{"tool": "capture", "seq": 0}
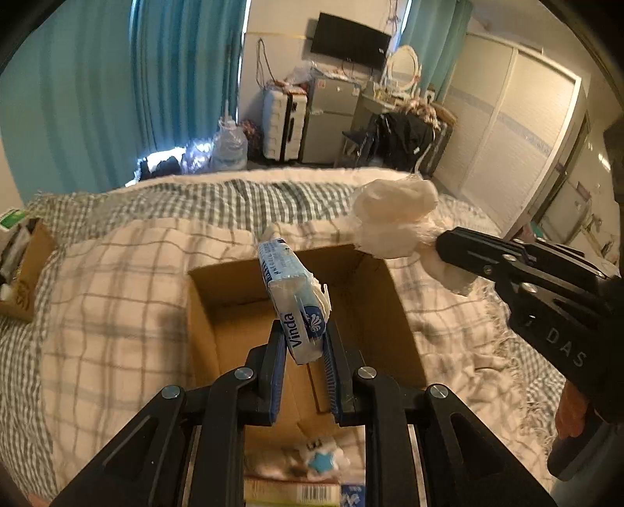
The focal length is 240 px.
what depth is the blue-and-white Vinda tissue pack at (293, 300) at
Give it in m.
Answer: Approx. 0.105 m
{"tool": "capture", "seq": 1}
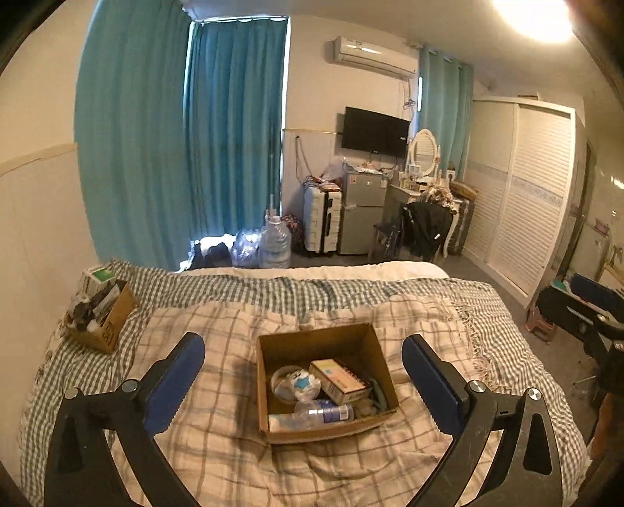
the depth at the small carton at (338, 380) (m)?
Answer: Approx. 0.374 m
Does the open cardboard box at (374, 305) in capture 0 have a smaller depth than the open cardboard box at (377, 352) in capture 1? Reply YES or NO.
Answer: YES
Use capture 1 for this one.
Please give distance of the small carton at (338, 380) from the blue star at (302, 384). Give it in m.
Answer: Approx. 0.061 m
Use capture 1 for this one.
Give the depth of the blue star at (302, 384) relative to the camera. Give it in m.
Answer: Approx. 0.371 m
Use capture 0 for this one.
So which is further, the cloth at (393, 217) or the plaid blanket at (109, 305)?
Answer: The plaid blanket
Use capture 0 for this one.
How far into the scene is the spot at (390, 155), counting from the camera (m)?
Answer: Approx. 1.247 m
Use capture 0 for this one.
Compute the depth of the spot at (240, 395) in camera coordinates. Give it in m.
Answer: Approx. 0.069 m
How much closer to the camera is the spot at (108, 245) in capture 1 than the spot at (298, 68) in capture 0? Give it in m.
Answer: 0.714 m
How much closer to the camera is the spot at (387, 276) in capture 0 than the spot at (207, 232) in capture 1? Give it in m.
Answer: 2.134 m
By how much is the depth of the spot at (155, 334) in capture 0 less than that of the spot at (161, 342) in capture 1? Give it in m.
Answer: 0.200 m
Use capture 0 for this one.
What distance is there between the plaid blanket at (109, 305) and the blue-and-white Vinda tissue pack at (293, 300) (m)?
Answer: Approx. 0.272 m
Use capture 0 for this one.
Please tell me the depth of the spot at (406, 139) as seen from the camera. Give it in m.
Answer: Approx. 1.150 m
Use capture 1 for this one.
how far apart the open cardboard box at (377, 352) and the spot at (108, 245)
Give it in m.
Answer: Approx. 1.127 m
